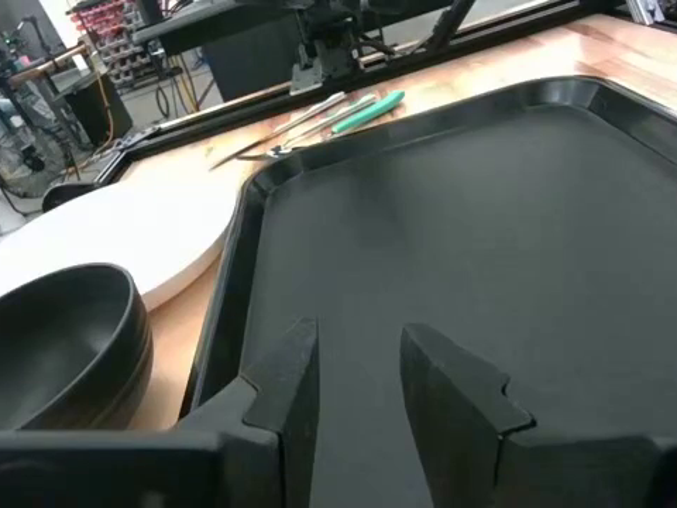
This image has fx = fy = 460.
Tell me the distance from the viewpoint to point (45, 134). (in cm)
349.3

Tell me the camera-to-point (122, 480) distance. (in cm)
3.4

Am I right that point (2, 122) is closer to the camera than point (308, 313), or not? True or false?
False

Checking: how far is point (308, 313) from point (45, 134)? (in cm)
406.5

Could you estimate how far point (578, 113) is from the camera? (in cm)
39.5

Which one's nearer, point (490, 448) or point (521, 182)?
point (490, 448)

